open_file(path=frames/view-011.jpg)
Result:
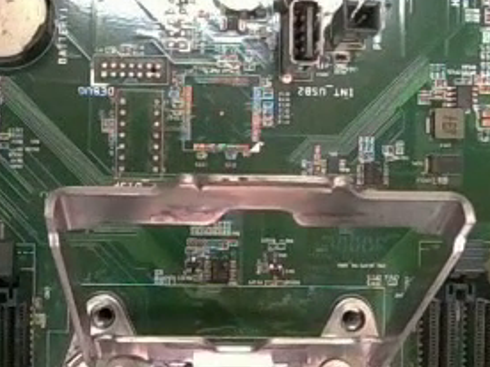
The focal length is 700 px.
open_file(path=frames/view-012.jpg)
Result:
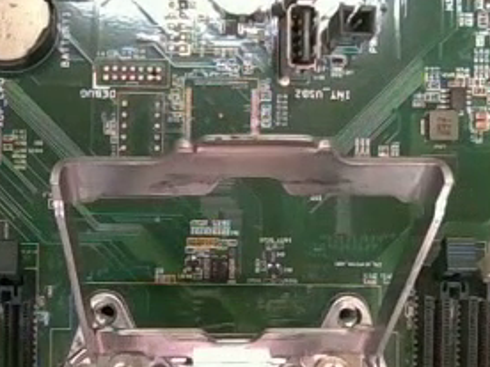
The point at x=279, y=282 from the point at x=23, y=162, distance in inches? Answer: 2.6
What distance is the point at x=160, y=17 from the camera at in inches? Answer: 6.5
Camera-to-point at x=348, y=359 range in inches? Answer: 6.2
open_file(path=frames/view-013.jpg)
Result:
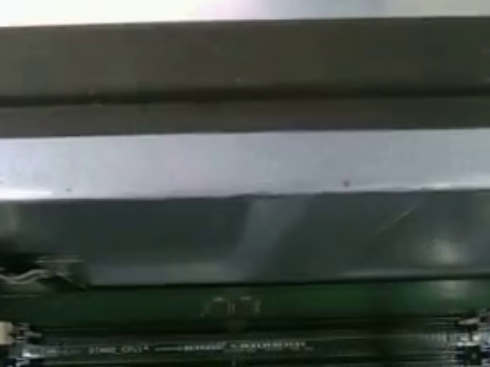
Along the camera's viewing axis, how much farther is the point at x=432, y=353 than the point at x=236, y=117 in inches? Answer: 5.6
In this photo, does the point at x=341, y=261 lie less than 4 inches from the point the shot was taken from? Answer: no
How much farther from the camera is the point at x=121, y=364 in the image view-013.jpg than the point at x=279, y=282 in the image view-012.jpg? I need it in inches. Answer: 1.9
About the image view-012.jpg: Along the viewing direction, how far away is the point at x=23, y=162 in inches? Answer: 6.3
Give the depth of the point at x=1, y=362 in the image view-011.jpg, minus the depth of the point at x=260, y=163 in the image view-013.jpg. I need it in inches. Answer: 3.0
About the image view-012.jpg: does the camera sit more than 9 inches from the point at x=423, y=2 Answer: no
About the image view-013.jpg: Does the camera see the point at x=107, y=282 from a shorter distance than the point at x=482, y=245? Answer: no
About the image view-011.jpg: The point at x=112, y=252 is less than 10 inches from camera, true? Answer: yes
